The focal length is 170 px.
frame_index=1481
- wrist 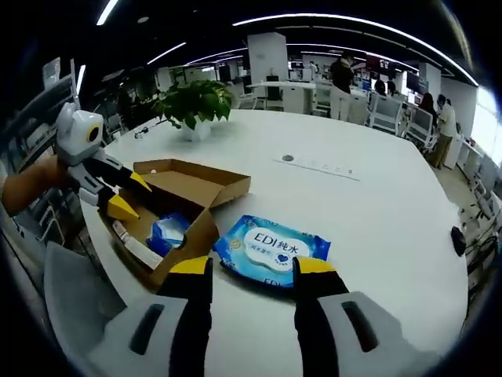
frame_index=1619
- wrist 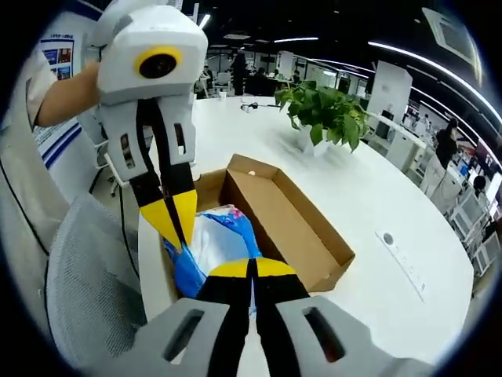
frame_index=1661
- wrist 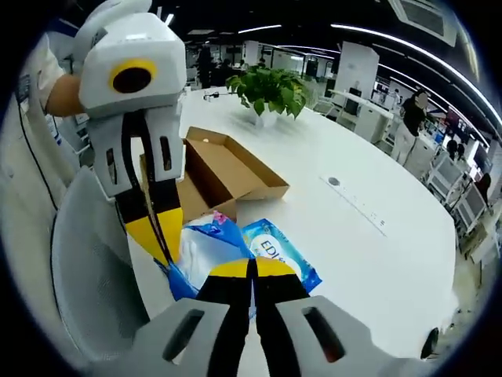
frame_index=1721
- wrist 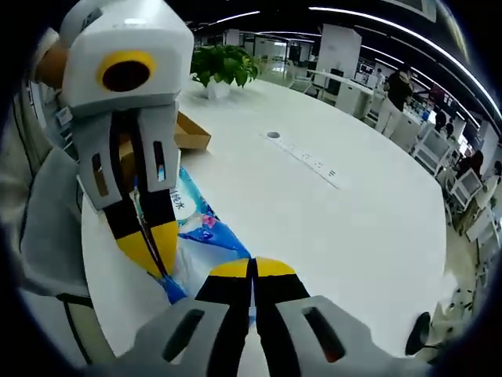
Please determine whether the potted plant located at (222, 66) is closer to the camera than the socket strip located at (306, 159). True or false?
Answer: False.
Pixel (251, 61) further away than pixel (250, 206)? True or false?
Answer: True.
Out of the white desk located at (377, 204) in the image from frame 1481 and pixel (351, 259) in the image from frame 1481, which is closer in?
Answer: Pixel (351, 259) in the image from frame 1481.
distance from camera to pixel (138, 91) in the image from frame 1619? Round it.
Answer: 0.08 m.
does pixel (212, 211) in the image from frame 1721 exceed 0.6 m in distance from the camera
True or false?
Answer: False.
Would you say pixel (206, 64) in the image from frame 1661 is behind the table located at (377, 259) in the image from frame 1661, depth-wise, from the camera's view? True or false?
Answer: True.
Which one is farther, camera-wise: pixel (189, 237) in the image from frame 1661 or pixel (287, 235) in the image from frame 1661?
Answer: Pixel (287, 235) in the image from frame 1661.
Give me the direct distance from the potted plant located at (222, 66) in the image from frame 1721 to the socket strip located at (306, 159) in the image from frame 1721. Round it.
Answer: 0.54 m.
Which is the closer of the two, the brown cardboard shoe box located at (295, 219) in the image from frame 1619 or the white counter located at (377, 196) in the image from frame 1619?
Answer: The brown cardboard shoe box.
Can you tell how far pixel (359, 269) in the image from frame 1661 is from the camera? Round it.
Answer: 0.28 m.
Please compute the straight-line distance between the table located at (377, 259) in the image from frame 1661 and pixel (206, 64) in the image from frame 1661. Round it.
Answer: 6.63 m.
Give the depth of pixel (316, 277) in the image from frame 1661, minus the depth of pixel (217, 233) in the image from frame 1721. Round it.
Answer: 0.09 m.
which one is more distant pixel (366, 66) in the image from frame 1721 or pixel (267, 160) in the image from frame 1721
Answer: Pixel (366, 66) in the image from frame 1721.
